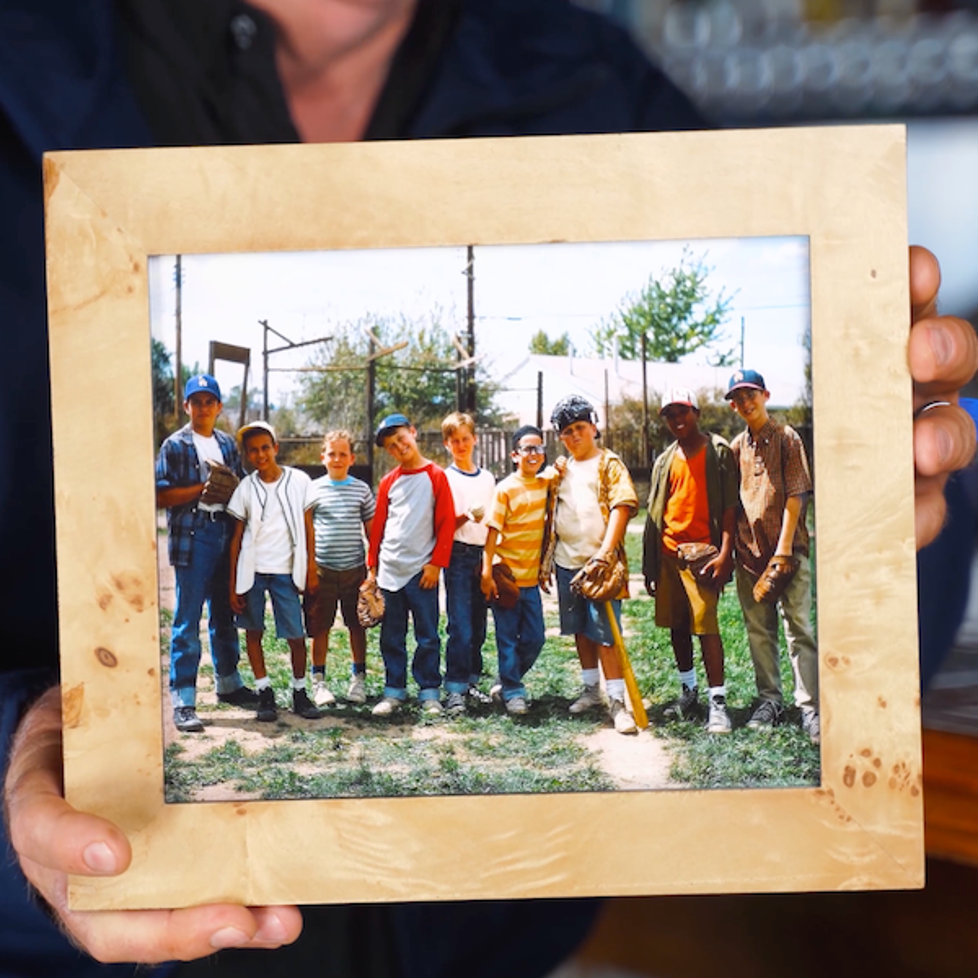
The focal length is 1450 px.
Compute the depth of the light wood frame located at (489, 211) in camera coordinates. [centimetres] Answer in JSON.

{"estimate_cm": 55.0}

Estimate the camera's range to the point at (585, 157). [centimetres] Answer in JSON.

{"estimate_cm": 54.7}

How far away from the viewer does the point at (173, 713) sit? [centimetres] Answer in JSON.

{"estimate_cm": 55.9}

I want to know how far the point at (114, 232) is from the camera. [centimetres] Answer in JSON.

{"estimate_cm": 54.8}

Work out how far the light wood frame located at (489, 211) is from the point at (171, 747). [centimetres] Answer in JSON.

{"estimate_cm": 23.9}

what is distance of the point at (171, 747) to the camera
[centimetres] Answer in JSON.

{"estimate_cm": 55.9}

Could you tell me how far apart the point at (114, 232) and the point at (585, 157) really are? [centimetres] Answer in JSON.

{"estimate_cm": 18.0}

